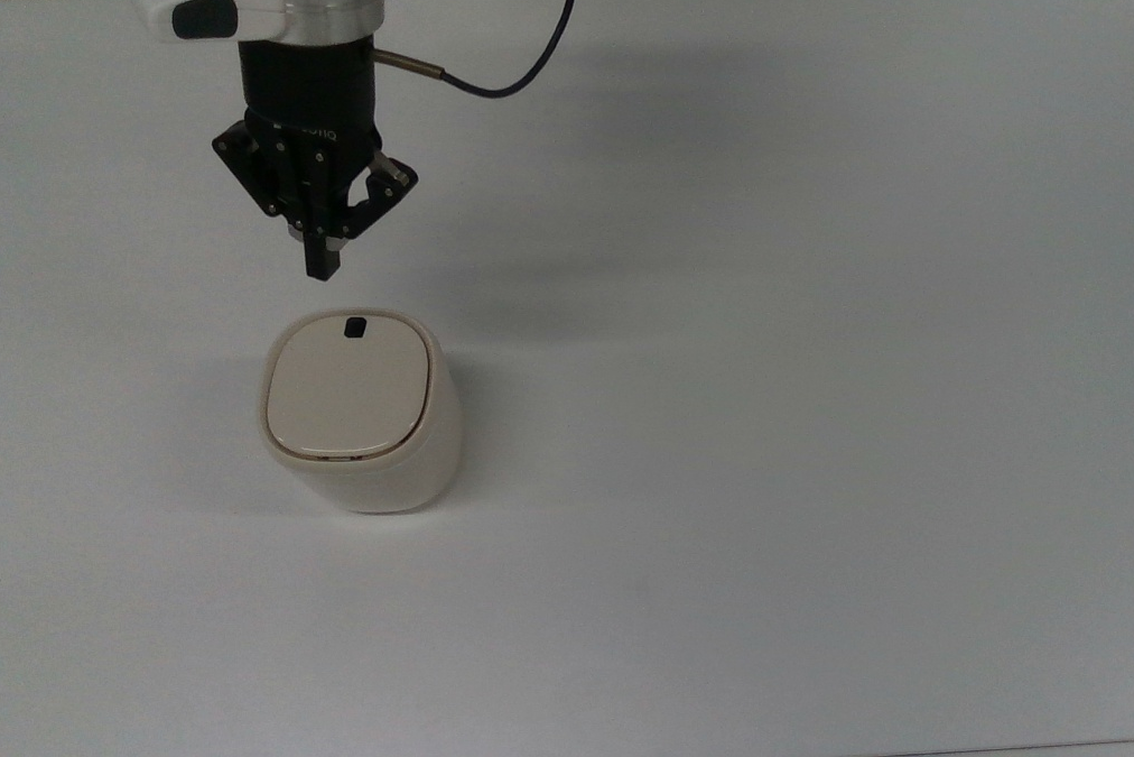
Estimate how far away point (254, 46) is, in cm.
55.2
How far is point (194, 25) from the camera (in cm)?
51.1
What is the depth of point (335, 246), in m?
0.661
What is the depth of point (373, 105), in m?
0.604
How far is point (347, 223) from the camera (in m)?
0.640
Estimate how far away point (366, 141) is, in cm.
60.5
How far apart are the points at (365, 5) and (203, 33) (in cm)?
8.4
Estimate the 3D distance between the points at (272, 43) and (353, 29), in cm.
5.4
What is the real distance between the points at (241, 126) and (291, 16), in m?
0.123
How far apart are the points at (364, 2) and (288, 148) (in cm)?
11.4
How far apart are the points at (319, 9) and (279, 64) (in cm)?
4.4
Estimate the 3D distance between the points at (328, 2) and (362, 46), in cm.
5.0
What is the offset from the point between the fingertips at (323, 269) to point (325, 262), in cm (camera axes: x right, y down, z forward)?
0.8, -0.3, -1.7
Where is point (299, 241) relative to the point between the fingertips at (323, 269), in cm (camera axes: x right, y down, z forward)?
-0.8, -1.7, -2.0
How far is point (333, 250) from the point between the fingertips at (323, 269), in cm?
2.8
